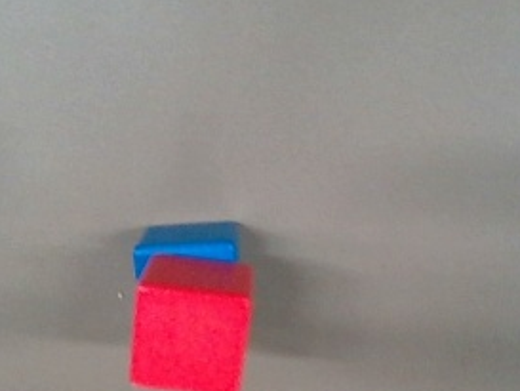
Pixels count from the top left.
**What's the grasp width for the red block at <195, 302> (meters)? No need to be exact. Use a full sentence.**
The real-world width of the red block at <195, 302> is close to 0.05 meters.

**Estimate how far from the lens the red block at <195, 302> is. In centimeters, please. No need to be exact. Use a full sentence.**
In camera coordinates, the red block at <195, 302> has a depth of 32 centimeters.

